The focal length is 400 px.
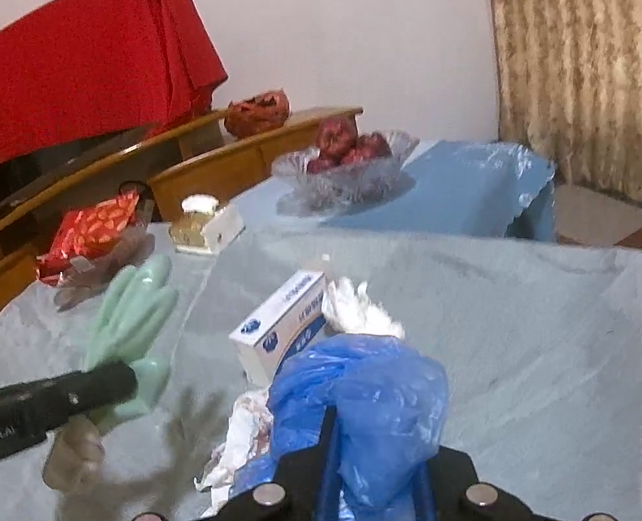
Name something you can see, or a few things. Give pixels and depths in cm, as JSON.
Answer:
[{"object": "desk", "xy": [537, 339], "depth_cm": 29.3}, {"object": "red patterned packet", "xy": [94, 235], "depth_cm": 68.0}, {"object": "crumpled blue plastic bag", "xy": [368, 404], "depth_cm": 10.3}, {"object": "patterned curtain", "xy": [635, 40], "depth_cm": 124.0}]

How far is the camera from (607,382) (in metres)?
0.221

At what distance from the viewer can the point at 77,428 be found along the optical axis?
0.158 metres

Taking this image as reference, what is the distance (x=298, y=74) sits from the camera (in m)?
1.744

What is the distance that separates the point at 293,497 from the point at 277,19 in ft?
6.353

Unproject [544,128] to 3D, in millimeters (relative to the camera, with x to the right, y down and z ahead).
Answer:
(1252, -824, 1981)

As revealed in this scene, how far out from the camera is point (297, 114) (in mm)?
1709

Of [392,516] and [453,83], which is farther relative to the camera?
[453,83]

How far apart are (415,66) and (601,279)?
6.465 ft

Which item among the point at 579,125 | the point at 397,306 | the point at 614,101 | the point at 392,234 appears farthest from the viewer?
the point at 579,125

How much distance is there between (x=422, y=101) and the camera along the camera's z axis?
2.042 metres

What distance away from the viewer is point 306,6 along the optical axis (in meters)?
1.619

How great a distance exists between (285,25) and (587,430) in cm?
190.4

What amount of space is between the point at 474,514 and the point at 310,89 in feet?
6.377

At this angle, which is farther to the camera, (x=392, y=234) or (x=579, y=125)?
(x=579, y=125)

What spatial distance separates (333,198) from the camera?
676mm

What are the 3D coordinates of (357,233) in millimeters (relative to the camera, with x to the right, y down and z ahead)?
(48, -36, 522)

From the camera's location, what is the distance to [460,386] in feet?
0.913
